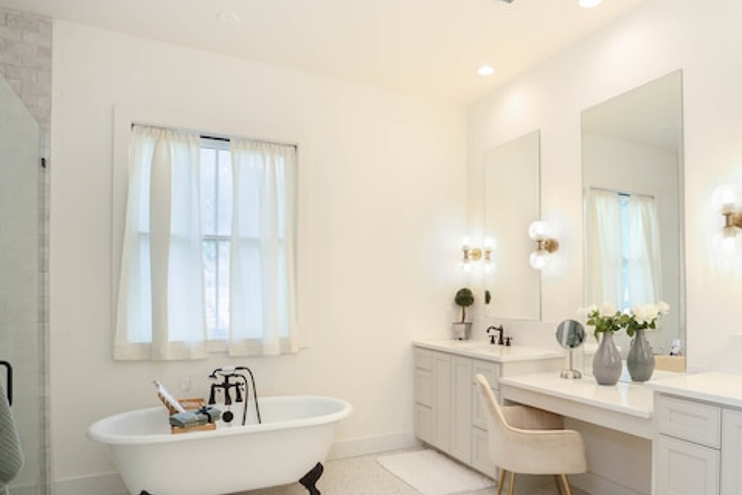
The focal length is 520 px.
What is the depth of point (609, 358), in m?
3.10
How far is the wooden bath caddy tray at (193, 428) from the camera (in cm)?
302.7
